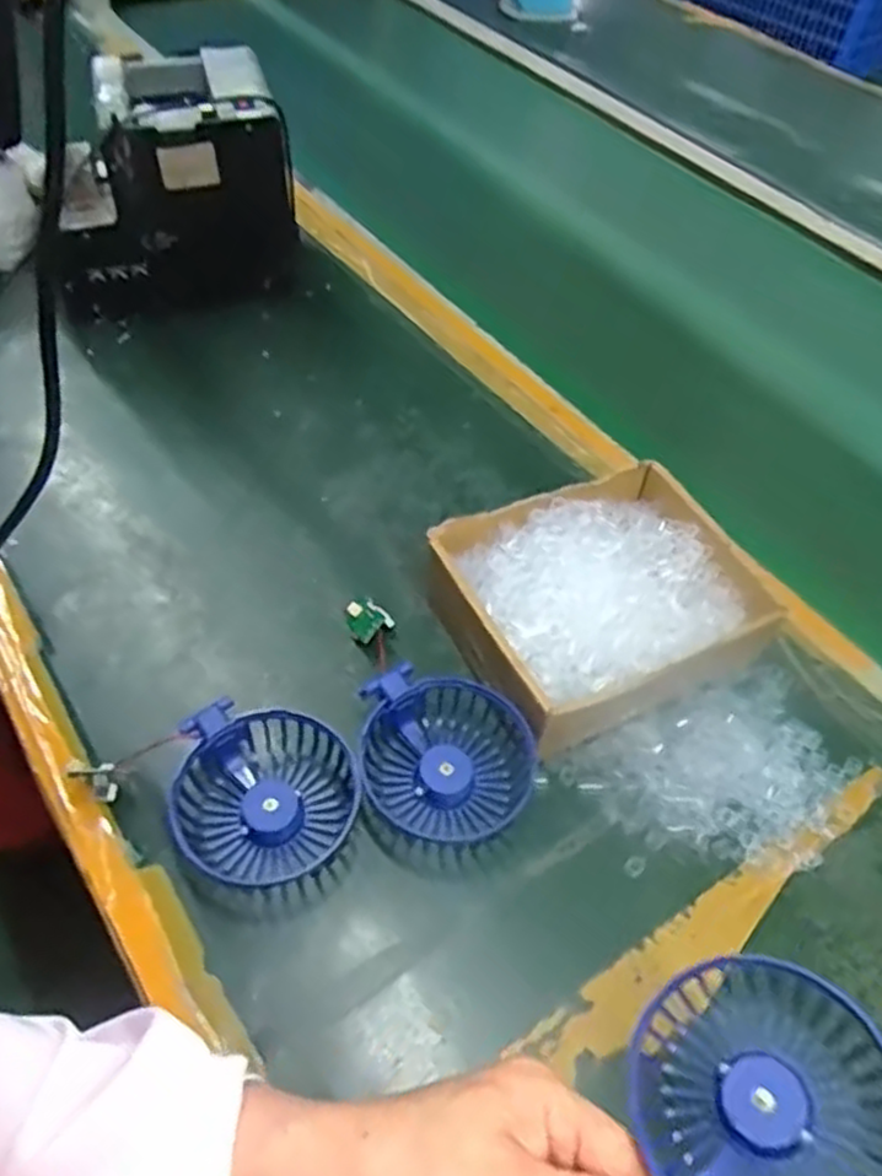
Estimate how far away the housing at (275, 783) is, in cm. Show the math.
Opposite edges: (167, 797), (360, 797)
True span ≈ 10.0 cm
Span in the image = 360 - 167 = 193 px
Focal length ≈ 840 px
Depth = focal length · true span / span in the image = 840 · 10.0 / 193 = 43.5 cm
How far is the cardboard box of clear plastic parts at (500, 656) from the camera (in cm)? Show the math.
Opposite edges: (461, 656), (725, 533)
True span ≈ 17.5 cm
Span in the image = √((725 - 461)² + (656 - 533)²) = 291 px
Depth = focal length · true span / span in the image = 840 · 17.5 / 291 = 50.5 cm
